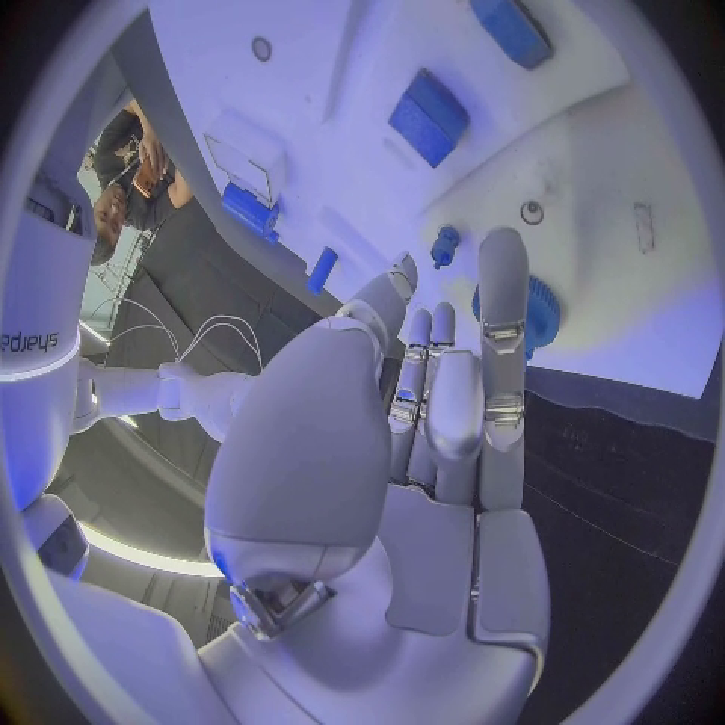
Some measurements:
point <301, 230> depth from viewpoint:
21 cm
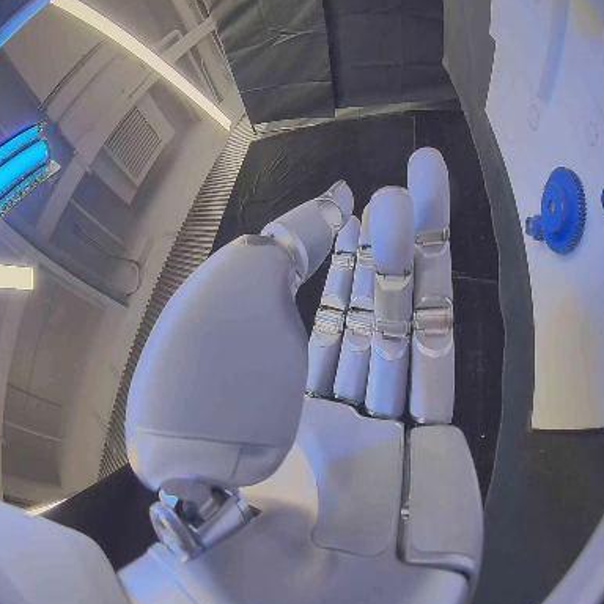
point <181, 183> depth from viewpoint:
145 cm
